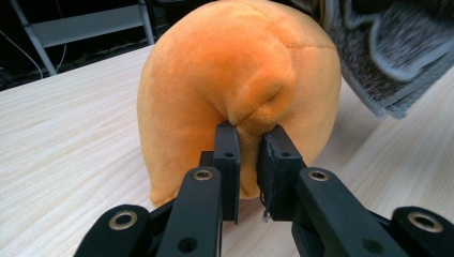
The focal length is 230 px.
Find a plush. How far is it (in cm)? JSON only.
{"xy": [241, 66], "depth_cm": 9.0}
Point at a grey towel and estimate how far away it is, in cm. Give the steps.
Location: (394, 42)
Edge pixels: (373, 13), (373, 111)
Size in the image = 111 - 13 = 98 px
Real size ≈ 6.2 cm
Distance = focal length · real size / size in the image = 230 · 6.2 / 98 = 14.6 cm
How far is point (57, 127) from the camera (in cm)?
23.2
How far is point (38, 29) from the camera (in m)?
1.423
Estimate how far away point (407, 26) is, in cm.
13.1
